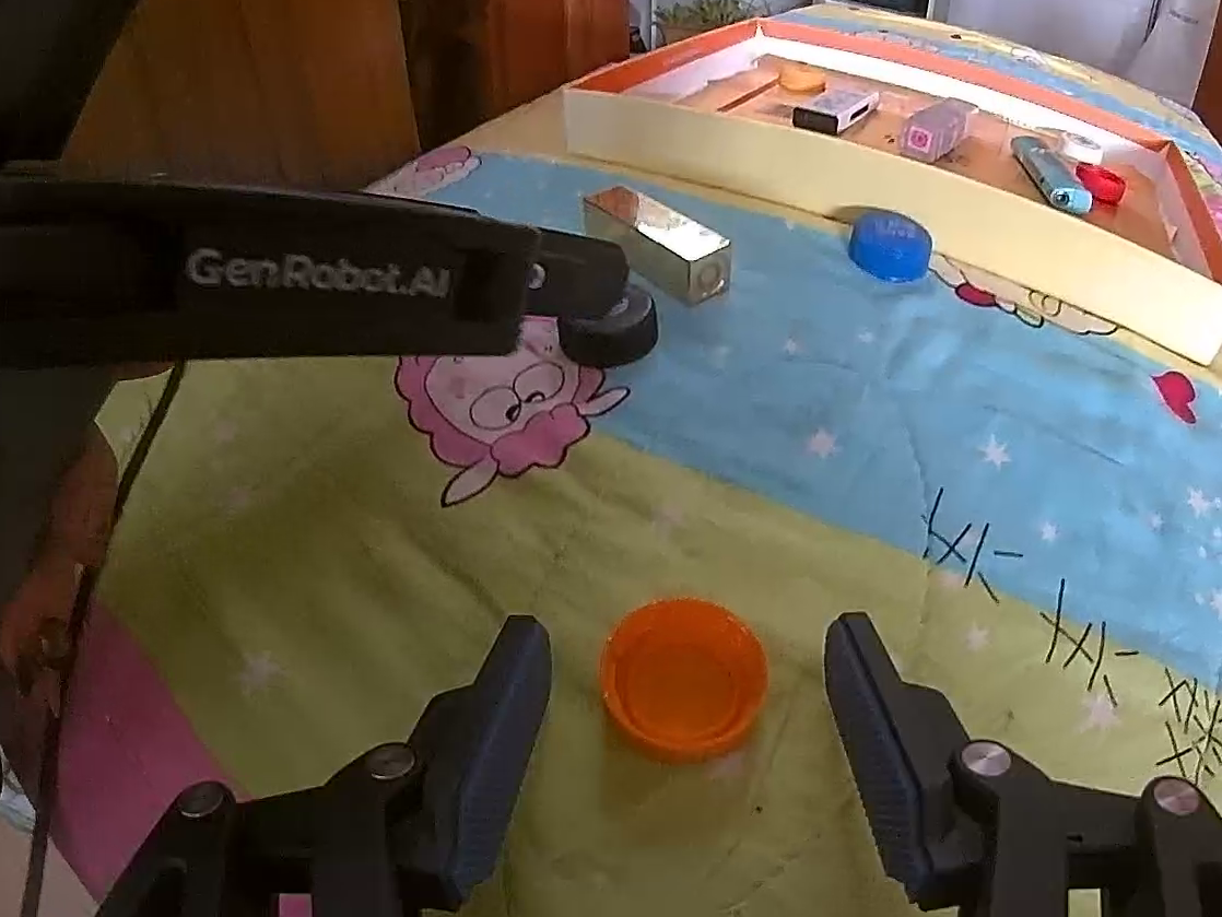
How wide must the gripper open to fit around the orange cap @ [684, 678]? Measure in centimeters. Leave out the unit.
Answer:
3
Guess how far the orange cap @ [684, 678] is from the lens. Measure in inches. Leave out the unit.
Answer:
5
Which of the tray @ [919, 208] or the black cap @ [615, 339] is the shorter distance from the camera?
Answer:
black cap
